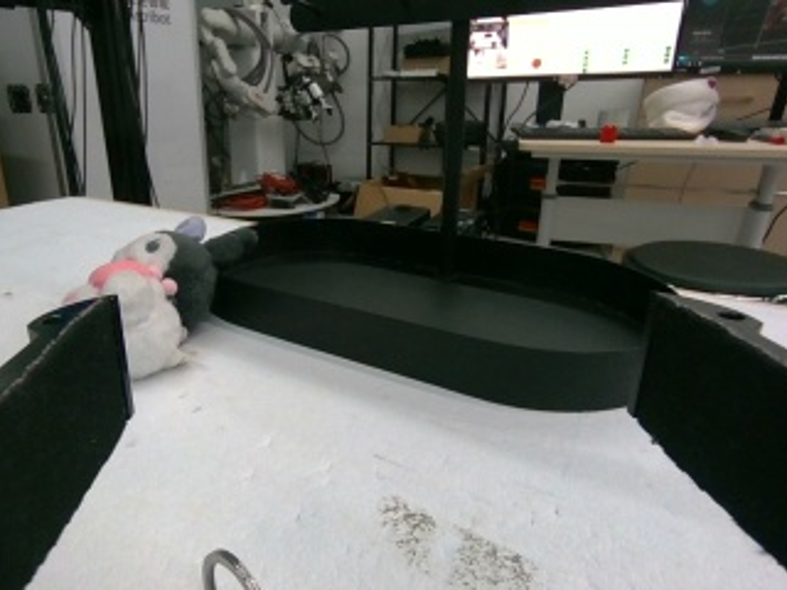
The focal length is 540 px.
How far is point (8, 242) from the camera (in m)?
0.51
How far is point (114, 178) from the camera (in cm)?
145.0
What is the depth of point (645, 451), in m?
0.21
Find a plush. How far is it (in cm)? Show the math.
Pixel: (161, 271)
Edge pixels: (136, 240), (203, 316)
Size in pixels = √((203 − 136)² + (316 − 240)²) = 101 px
True size ≈ 5.5 cm
Depth = focal length × true size / size in pixels = 540 × 5.5 / 101 = 29.4 cm
